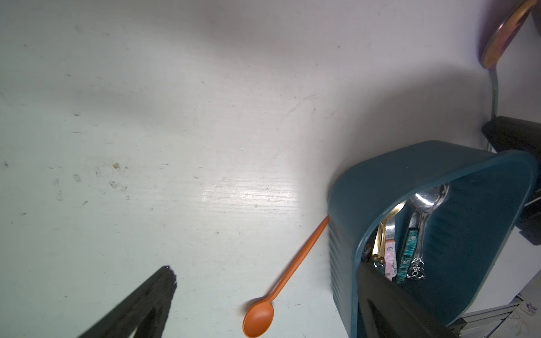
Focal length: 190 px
Question: The gripper should point straight at the orange spoon. How far must it move in each in-plane direction? [cm]
Answer: 1.3 cm left, 18.6 cm down

Question: L/R offset to the teal storage box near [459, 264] from the tips? [cm]
Answer: 24.4 cm right

Question: Please report the distance between the lens and the teal storage box. [cm]
Answer: 24.1 cm

Question: How far ahead of the fingertips, along the approach axis, is the orange spoon? [cm]
Answer: 7.2 cm

